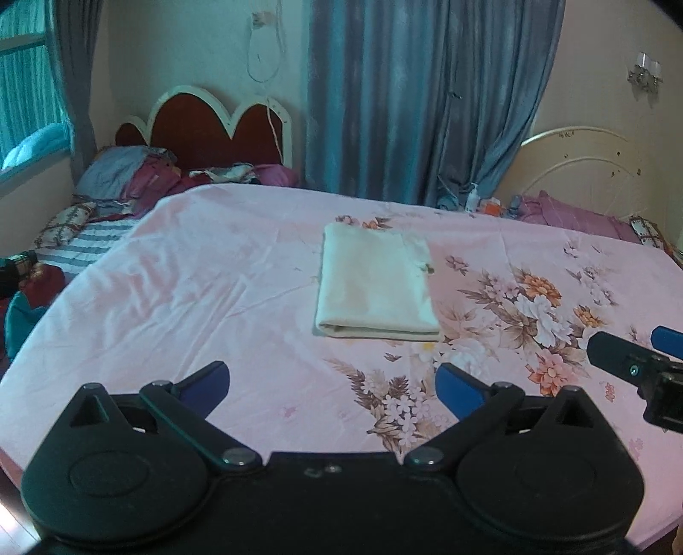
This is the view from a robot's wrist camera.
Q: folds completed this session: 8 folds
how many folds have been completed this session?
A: 8 folds
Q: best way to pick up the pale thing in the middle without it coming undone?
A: Grip all layers at the folded edge.
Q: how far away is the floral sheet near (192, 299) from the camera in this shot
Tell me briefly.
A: Approximately 48.4 cm.
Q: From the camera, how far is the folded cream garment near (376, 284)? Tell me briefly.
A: The camera is 50.5 cm from the folded cream garment near (376, 284).
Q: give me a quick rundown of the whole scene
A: A bedroom seen from behind a black gripper, with a big pink flower-print cover spread out in front and a folded pale cloth lying on it. Two headboards stand at the back, with blue-grey curtains between them and a window on the left. Rumpled fabric and clothes are piled at the back left.
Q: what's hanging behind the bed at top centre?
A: It's a blue-grey curtain.
